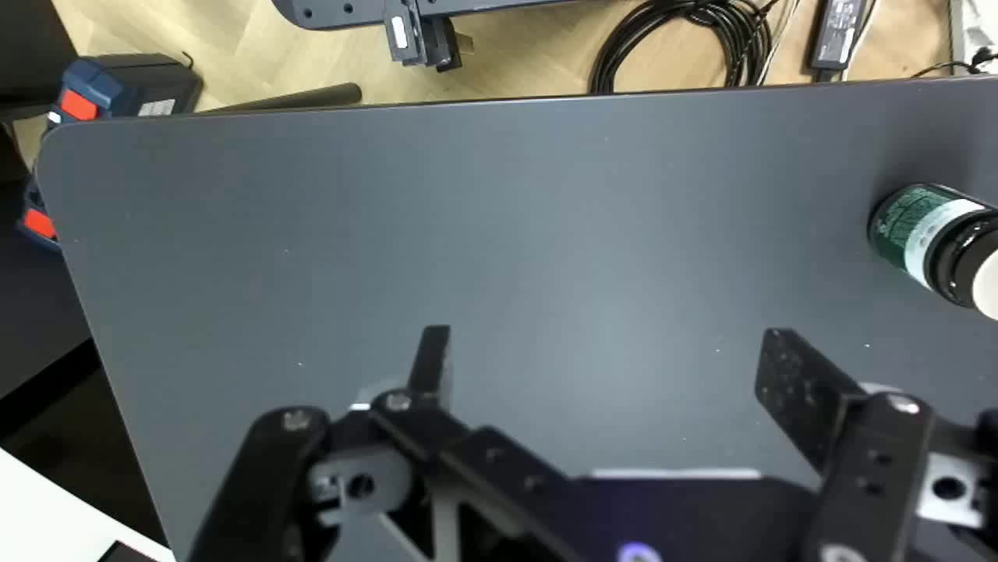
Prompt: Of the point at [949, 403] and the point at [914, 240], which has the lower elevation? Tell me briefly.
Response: The one that's lower is the point at [949, 403].

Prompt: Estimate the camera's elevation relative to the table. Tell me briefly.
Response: The camera is 0.451 m above the table.

